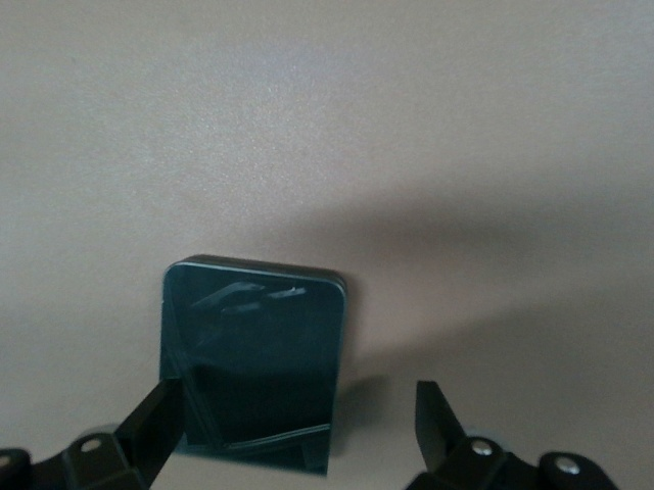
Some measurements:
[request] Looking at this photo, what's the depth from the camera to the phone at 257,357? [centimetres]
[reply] It's roughly 15.5 cm from the lens.
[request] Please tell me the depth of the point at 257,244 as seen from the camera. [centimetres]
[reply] That's 16.5 cm.
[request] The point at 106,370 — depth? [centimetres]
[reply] Around 17.7 cm.
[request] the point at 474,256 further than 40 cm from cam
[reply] no
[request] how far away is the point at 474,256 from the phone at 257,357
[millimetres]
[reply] Roughly 95 mm in a straight line.
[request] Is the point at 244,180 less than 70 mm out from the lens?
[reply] no
